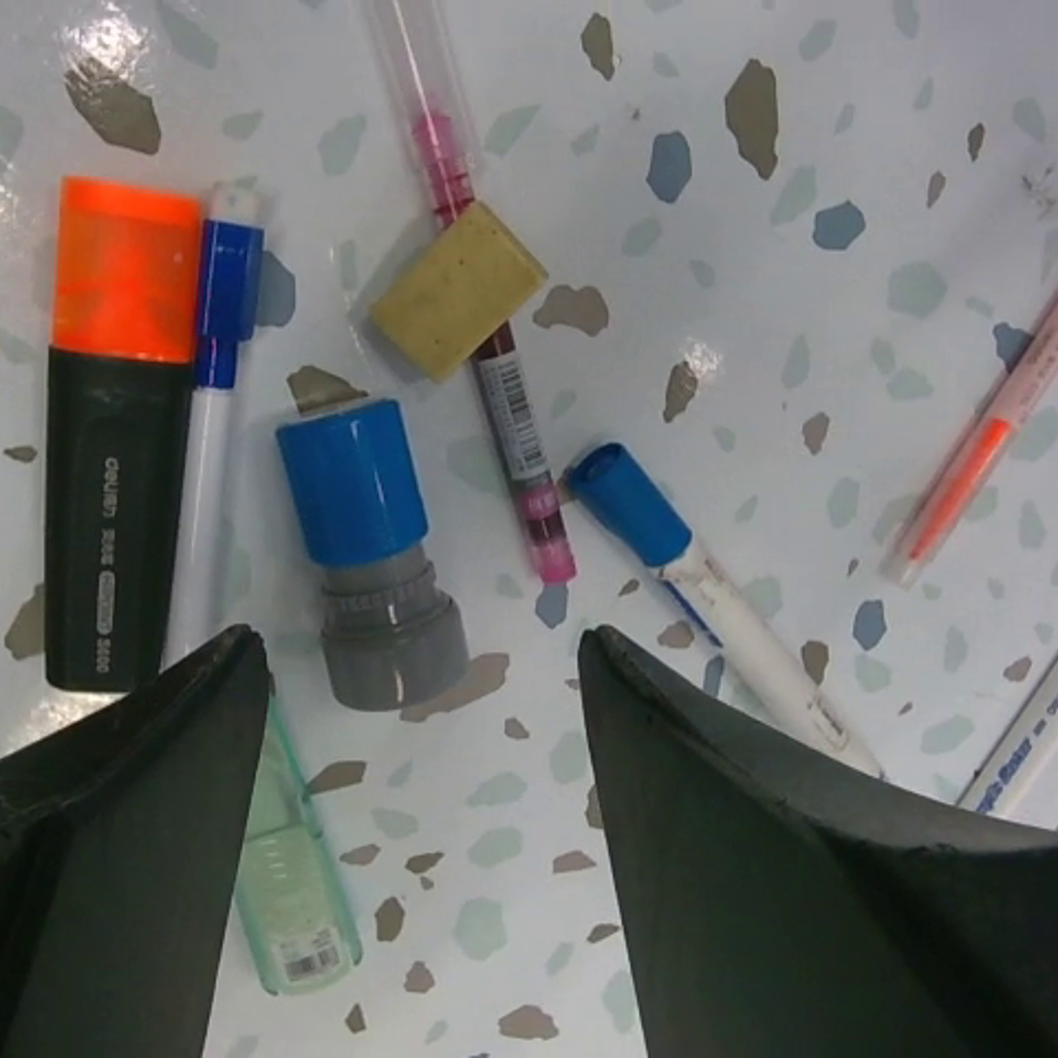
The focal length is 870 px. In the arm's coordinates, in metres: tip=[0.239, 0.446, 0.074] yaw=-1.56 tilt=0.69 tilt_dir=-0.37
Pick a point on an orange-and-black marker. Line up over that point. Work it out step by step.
Orange-and-black marker: pixel (113, 472)
Spot straight below the gripper: (371, 587)
Error right in the picture ≈ -0.050 m
Error up in the picture ≈ 0.025 m
Picture right, in the arm's axes = (cos(yaw), sin(yaw)) = (cos(-1.56), sin(-1.56)) = (0.011, -1.000)
Picture up, in the arm's axes = (-sin(yaw), cos(yaw)) = (1.000, 0.011)
Move = error right × picture right + error up × picture up = -0.050 × (0.011, -1.000) + 0.025 × (1.000, 0.011) = (0.024, 0.050) m
Goal = tip + move = (0.239, 0.446) + (0.024, 0.050) = (0.263, 0.496) m
Distance to move = √(0.024² + 0.050²) = 0.055 m
Lined up already (within 0.02 m)? 0.055 ≥ 0.02, so no
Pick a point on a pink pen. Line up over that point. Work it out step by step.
Pink pen: pixel (519, 463)
Spot straight below the gripper: (371, 587)
Error right in the picture ≈ 0.040 m
Error up in the picture ≈ 0.022 m
Picture right, in the arm's axes = (cos(yaw), sin(yaw)) = (cos(-1.56), sin(-1.56)) = (0.011, -1.000)
Picture up, in the arm's axes = (-sin(yaw), cos(yaw)) = (1.000, 0.011)
Move = error right × picture right + error up × picture up = 0.040 × (0.011, -1.000) + 0.022 × (1.000, 0.011) = (0.022, -0.040) m
Goal = tip + move = (0.239, 0.446) + (0.022, -0.040) = (0.261, 0.406) m
Distance to move = √(0.022² + (-0.040)²) = 0.046 m
Lined up already (within 0.02 m)? 0.046 ≥ 0.02, so no
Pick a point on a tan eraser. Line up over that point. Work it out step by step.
Tan eraser: pixel (459, 289)
Spot straight below the gripper: (371, 587)
Error right in the picture ≈ 0.021 m
Error up in the picture ≈ 0.061 m
Picture right, in the arm's axes = (cos(yaw), sin(yaw)) = (cos(-1.56), sin(-1.56)) = (0.011, -1.000)
Picture up, in the arm's axes = (-sin(yaw), cos(yaw)) = (1.000, 0.011)
Move = error right × picture right + error up × picture up = 0.021 × (0.011, -1.000) + 0.061 × (1.000, 0.011) = (0.061, -0.020) m
Goal = tip + move = (0.239, 0.446) + (0.061, -0.020) = (0.300, 0.426) m
Distance to move = √(0.061² + (-0.020)²) = 0.064 m
Lined up already (within 0.02 m)? 0.064 ≥ 0.02, so no
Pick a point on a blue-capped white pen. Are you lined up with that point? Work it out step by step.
Blue-capped white pen: pixel (697, 583)
Spot straight below the gripper: (371, 587)
Error right in the picture ≈ 0.087 m
Error up in the picture ≈ -0.010 m
Picture right, in the arm's axes = (cos(yaw), sin(yaw)) = (cos(-1.56), sin(-1.56)) = (0.011, -1.000)
Picture up, in the arm's axes = (-sin(yaw), cos(yaw)) = (1.000, 0.011)
Move = error right × picture right + error up × picture up = 0.087 × (0.011, -1.000) + (-0.010) × (1.000, 0.011) = (-0.009, -0.087) m
Goal = tip + move = (0.239, 0.446) + (-0.009, -0.087) = (0.230, 0.359) m
Distance to move = √((-0.009)² + (-0.087)²) = 0.087 m
Lined up (within 0.02 m)? 0.087 ≥ 0.02, so no
